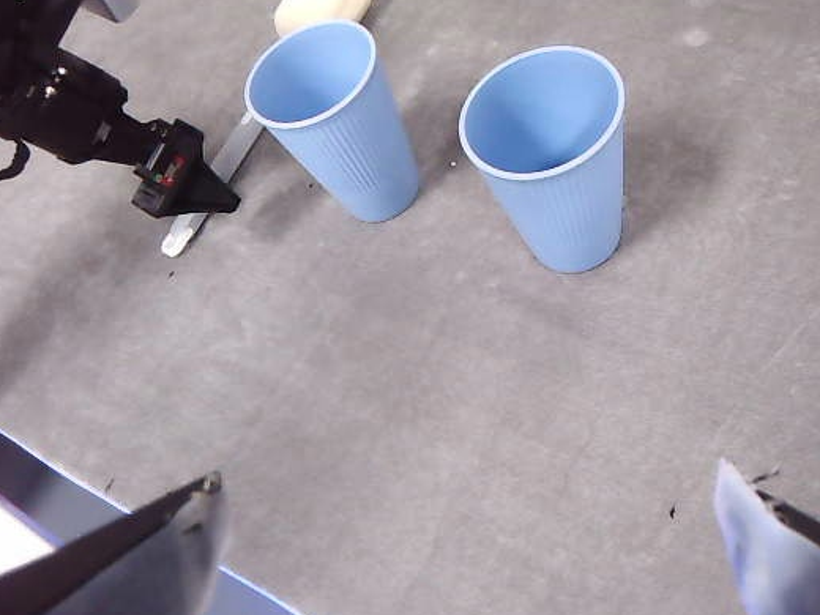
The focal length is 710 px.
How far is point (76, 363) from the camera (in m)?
0.52
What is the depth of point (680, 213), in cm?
42.5
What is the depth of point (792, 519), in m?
0.11
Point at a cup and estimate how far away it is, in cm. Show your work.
Pixel: (319, 92)
Edges: (296, 32), (361, 220)
Span in pixels = sqrt((361 - 296)^2 + (220 - 32)^2) = 199 px
Physical span ≈ 12.0 cm
Depth = focal length * physical span / span in pixels = 710 * 12.0 / 199 = 42.8 cm
